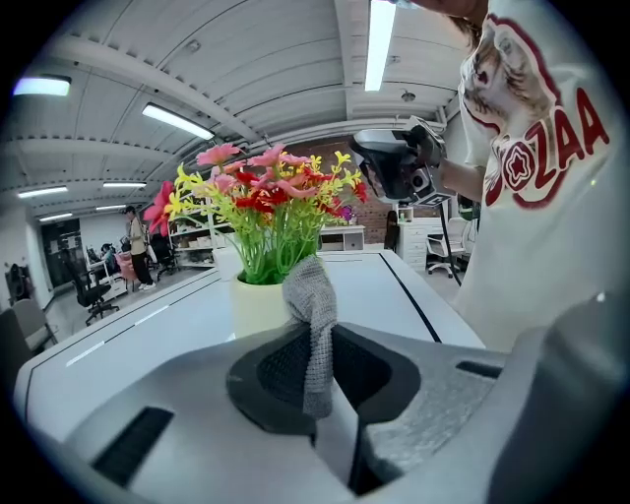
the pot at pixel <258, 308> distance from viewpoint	113 millimetres
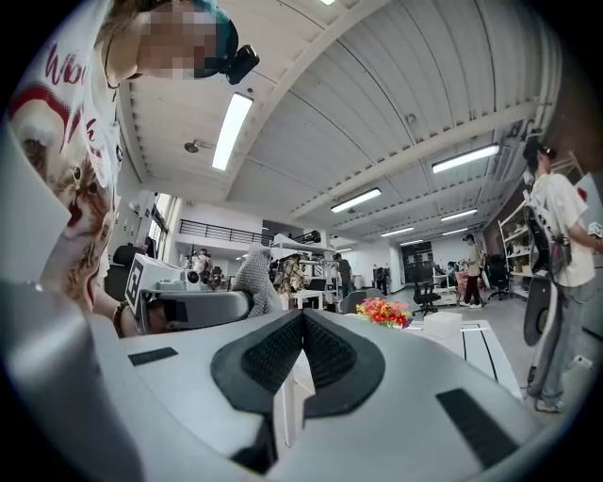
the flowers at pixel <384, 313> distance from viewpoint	371 millimetres
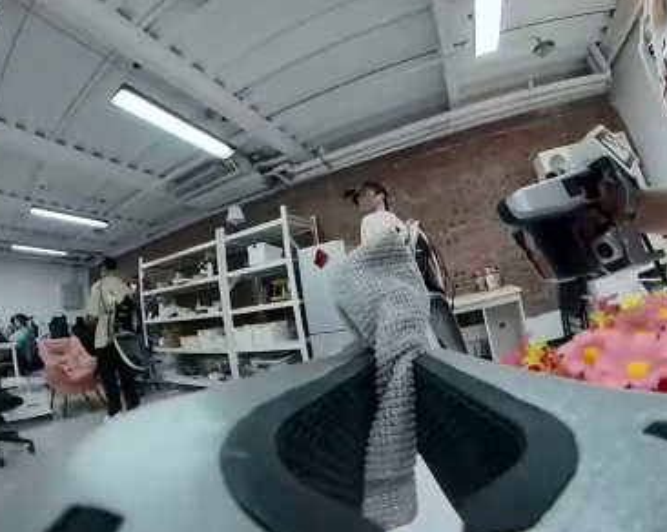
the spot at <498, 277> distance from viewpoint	2472 millimetres
